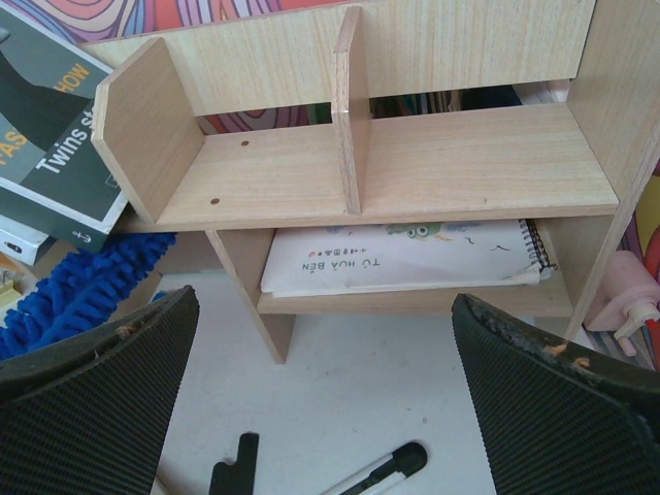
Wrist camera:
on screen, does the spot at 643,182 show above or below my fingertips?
above
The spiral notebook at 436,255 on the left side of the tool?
no
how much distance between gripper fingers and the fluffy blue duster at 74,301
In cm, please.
28.2 cm
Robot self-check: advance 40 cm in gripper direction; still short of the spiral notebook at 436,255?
no
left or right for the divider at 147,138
left
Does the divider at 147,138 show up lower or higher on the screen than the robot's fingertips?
higher
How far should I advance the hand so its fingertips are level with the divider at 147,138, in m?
0.218 m
